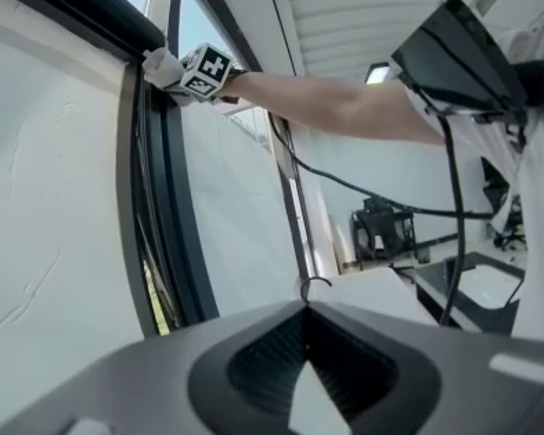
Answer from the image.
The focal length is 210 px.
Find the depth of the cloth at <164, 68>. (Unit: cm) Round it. 33
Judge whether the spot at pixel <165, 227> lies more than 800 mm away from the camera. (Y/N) N
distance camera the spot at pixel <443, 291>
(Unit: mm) 722
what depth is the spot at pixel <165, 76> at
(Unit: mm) 347
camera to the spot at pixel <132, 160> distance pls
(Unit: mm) 366
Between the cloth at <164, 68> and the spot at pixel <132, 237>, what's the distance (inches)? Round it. 13
